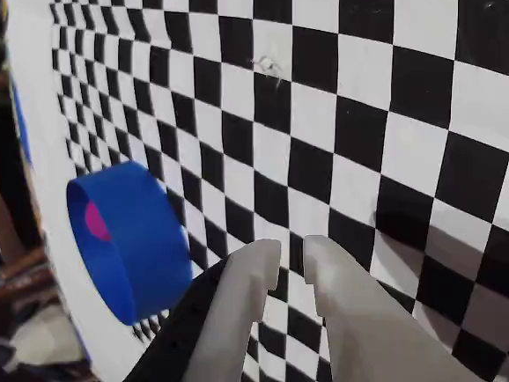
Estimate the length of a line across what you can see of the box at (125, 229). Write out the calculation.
Actual size: about 9.0 cm
Edge pixels: (100, 171), (161, 310)
Apparent size = sqrt((161 - 100)^2 + (310 - 171)^2) = 152 px
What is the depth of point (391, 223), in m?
0.149
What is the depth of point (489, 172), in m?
0.116
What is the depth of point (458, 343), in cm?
13.8
